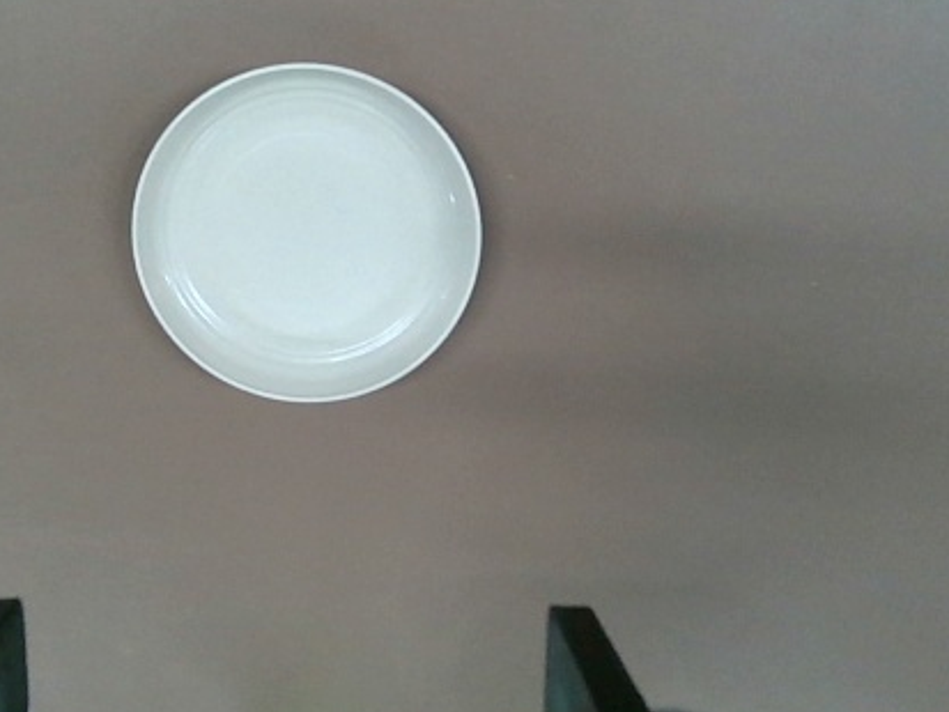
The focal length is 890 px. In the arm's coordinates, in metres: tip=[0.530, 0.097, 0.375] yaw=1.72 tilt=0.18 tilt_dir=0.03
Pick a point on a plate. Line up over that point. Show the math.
Plate: pixel (304, 207)
Where the gripper would land: (340, 216)
Error right in the image ≈ -0.020 m
Error up in the image ≈ 0.005 m
Image right, in the arm's axes = (cos(yaw), sin(yaw)) = (cos(1.72), sin(1.72)) = (-0.149, 0.989)
Image up, in the arm's axes = (-sin(yaw), cos(yaw)) = (-0.989, -0.149)
Move = error right * image right + error up * image up = -0.020 * (-0.149, 0.989) + 0.005 * (-0.989, -0.149) = (-0.002, -0.021) m
New position = tip + move = (0.530, 0.097) + (-0.002, -0.021) = (0.528, 0.076) m
Distance to move = sqrt((-0.002)^2 + (-0.021)^2) = 0.021 m
Lined up already (within 0.02 m)? 0.021 >= 0.02, so no
